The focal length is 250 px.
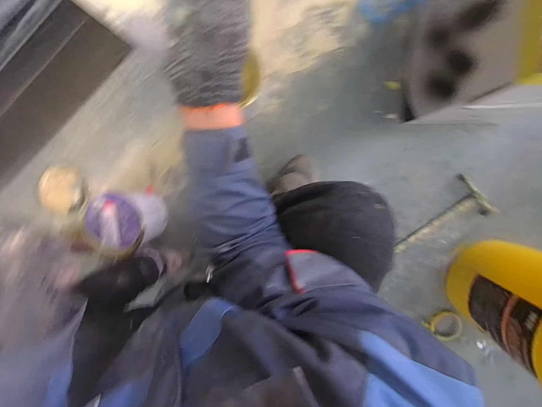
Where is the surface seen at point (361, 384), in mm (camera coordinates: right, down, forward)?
(56, 111, 154)

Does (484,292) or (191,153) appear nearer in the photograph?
(191,153)

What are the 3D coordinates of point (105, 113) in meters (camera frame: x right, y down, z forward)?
(-0.483, -0.261, 0.723)

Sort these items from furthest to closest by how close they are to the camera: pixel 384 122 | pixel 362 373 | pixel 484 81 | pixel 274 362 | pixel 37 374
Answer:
1. pixel 384 122
2. pixel 484 81
3. pixel 37 374
4. pixel 274 362
5. pixel 362 373

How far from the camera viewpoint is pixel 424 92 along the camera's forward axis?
1.960 ft

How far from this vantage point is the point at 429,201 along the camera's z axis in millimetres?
716

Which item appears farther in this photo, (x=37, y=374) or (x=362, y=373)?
(x=37, y=374)

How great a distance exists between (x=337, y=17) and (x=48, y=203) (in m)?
0.981

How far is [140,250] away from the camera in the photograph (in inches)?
26.24

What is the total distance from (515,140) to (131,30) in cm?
102.1

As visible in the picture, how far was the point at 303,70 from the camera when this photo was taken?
2.245 ft

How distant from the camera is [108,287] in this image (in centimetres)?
56.8

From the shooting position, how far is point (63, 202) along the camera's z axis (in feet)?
2.451

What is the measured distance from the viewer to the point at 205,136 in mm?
261

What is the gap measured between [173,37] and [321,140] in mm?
539

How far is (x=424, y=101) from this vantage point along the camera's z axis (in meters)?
0.603

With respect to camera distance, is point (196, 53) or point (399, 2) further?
point (399, 2)

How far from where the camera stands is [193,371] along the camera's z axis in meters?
0.228

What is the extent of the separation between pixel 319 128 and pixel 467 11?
36.1 centimetres

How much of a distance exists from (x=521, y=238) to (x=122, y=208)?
117.3 cm

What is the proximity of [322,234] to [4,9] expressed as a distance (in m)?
0.459

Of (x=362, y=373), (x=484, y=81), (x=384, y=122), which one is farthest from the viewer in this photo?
(x=384, y=122)

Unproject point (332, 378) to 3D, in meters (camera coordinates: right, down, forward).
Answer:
(0.038, 0.110, 0.156)
